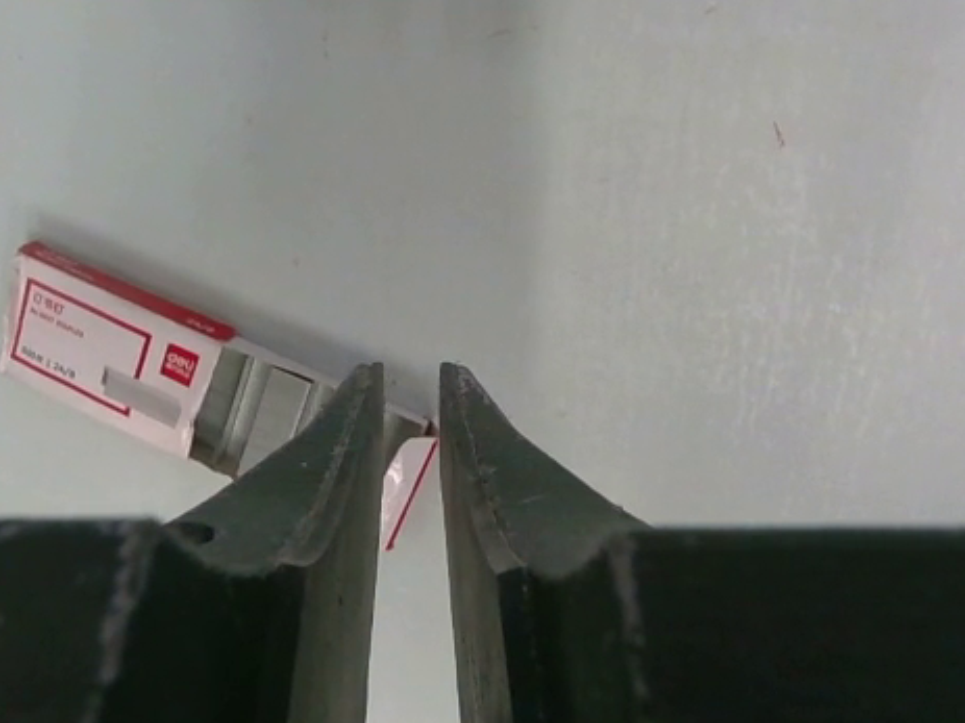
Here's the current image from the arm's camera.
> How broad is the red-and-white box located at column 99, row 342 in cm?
3.9
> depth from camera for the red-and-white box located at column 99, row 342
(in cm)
23.0
